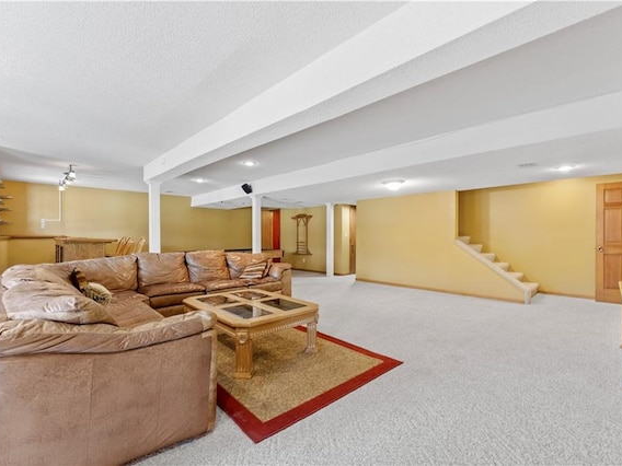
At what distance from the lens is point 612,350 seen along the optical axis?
2793mm

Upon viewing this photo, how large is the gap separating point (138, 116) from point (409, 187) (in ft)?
14.4

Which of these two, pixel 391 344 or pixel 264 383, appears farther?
pixel 391 344

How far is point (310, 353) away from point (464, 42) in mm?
2579

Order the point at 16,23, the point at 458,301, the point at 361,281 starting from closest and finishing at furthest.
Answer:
the point at 16,23 < the point at 458,301 < the point at 361,281

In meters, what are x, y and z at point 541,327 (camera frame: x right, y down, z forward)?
(2.83, 1.16, 3.57)

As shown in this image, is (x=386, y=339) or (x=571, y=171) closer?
(x=386, y=339)

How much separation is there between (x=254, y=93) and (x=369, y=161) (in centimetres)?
212

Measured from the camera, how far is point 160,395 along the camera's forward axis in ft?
5.11

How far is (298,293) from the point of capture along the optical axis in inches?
226

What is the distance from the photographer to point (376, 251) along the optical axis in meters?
7.23

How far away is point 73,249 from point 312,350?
18.0ft

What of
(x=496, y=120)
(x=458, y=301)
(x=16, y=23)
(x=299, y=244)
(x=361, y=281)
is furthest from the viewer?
(x=299, y=244)

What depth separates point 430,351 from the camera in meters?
2.87

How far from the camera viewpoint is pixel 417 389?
2.17m

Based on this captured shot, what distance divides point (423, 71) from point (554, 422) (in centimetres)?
223

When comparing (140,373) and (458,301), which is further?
(458,301)

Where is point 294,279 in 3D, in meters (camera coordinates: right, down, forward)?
(-0.41, 1.17, 7.57)

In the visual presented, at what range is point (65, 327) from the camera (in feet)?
4.58

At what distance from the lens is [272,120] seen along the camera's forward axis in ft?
8.10

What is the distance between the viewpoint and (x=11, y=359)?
1264mm

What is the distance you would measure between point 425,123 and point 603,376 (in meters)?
2.67

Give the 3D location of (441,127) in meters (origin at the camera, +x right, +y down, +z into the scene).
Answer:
(1.42, -1.14, 3.20)
